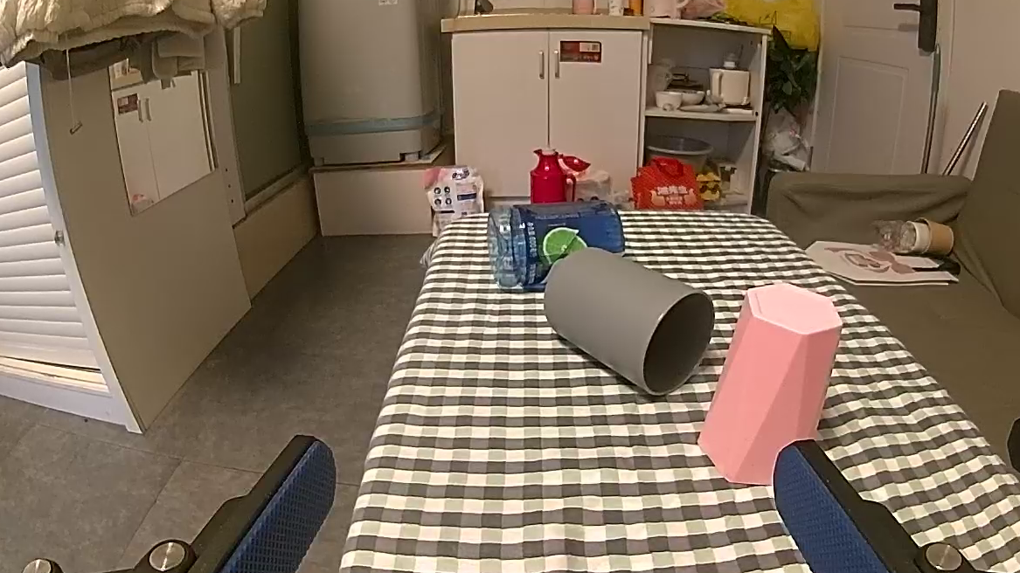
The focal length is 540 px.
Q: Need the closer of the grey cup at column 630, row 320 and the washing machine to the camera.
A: grey cup
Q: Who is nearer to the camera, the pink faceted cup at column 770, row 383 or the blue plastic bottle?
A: pink faceted cup
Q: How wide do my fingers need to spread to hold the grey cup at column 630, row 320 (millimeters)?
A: 70
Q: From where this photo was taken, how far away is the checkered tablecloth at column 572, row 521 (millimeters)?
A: 249
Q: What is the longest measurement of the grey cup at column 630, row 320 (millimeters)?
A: 119
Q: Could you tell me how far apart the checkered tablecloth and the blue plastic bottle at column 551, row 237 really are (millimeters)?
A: 254
